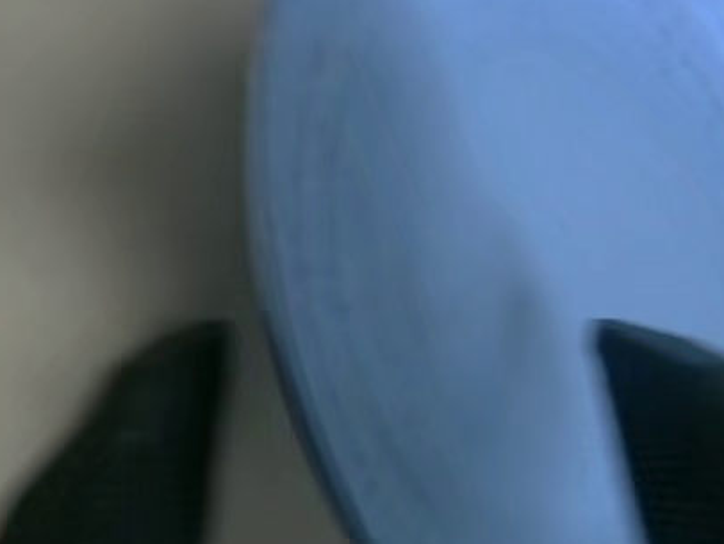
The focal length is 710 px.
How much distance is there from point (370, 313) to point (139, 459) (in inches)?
2.18

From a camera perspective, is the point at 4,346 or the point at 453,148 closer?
the point at 4,346

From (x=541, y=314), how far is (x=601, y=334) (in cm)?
3.8

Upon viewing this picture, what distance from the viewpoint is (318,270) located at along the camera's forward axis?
0.361 feet

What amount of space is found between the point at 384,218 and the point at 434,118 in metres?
0.027

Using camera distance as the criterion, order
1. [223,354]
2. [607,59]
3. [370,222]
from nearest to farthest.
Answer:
1. [223,354]
2. [370,222]
3. [607,59]

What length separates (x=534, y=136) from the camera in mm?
153

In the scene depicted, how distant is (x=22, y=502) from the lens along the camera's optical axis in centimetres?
6.5

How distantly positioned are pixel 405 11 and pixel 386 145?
28mm

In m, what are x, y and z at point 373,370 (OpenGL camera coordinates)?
(0.002, -0.016, -0.114)

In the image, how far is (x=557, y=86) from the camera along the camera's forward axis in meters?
0.162

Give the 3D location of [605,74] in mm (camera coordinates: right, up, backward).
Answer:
(59, 48, -173)

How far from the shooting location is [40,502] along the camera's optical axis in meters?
0.064

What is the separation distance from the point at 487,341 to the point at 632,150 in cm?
7.5

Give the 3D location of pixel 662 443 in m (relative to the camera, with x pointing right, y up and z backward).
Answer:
(0.037, -0.021, -0.086)

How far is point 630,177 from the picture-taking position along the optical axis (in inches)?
6.79

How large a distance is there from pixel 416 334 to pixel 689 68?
4.78 inches

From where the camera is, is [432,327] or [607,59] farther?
[607,59]

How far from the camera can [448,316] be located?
5.01 inches

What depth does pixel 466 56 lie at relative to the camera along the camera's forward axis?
5.72 inches

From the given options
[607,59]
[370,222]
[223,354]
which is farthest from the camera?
[607,59]

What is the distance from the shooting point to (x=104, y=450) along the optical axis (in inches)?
2.63

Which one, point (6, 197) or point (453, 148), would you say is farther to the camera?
point (453, 148)
